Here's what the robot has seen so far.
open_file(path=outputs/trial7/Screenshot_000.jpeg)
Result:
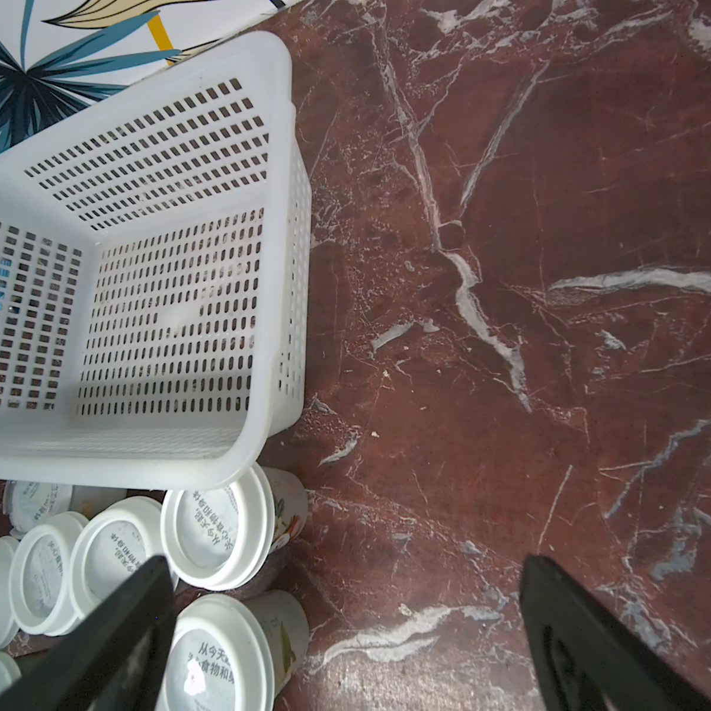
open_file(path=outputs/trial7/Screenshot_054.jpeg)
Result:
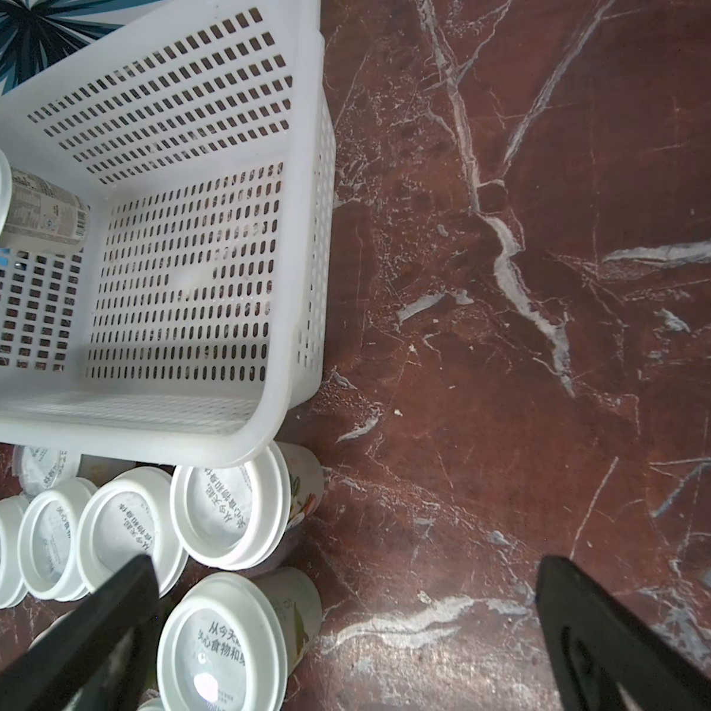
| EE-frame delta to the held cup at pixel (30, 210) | 0.237 m left; 0.041 m up; 0.245 m forward |
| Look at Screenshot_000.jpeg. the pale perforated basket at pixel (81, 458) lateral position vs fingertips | 0.162 m left |
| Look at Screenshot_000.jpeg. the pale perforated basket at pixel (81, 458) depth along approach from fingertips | 0.126 m |
